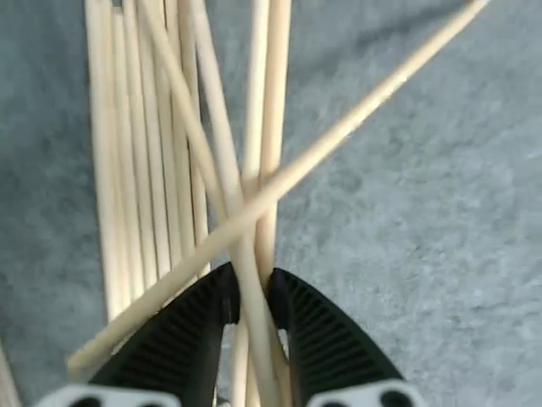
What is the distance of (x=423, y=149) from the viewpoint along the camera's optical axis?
16.3 centimetres

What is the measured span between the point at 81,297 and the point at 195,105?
101mm

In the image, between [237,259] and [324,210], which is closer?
[237,259]

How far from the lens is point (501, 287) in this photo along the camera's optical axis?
170mm

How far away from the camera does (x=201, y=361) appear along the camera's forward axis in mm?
87

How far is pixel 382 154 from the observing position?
0.164 m

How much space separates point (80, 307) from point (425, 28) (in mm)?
192

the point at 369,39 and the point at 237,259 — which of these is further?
the point at 369,39

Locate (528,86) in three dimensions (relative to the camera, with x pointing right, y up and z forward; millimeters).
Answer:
(102, 49, 159)

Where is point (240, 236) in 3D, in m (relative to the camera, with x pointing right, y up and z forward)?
(-0.013, -0.010, 0.120)

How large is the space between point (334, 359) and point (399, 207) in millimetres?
95

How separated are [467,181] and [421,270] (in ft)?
0.141

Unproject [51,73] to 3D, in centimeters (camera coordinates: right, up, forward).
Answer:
(-9.8, 5.5, 16.2)

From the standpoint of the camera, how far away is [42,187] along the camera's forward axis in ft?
0.551

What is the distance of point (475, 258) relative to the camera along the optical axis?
0.553ft

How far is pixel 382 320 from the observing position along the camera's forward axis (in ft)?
0.565

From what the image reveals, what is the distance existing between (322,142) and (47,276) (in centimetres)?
13.6

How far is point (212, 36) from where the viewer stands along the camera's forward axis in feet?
0.509

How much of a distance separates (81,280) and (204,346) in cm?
10.8

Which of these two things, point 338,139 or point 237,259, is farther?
point 338,139

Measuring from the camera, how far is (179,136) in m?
0.153
